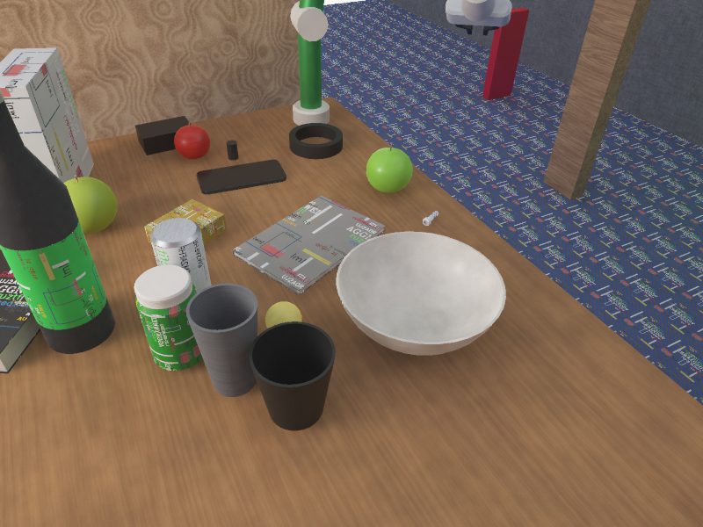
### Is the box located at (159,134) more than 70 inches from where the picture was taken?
Nope.

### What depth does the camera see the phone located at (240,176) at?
Around 36.0 inches.

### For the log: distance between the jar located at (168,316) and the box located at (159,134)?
Around 21.0 inches.

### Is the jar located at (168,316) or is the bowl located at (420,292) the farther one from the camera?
The bowl.

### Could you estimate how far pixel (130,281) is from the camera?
Around 28.3 inches.

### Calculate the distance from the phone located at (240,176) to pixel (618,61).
Around 77.4 inches.

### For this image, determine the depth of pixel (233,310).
Around 22.5 inches.

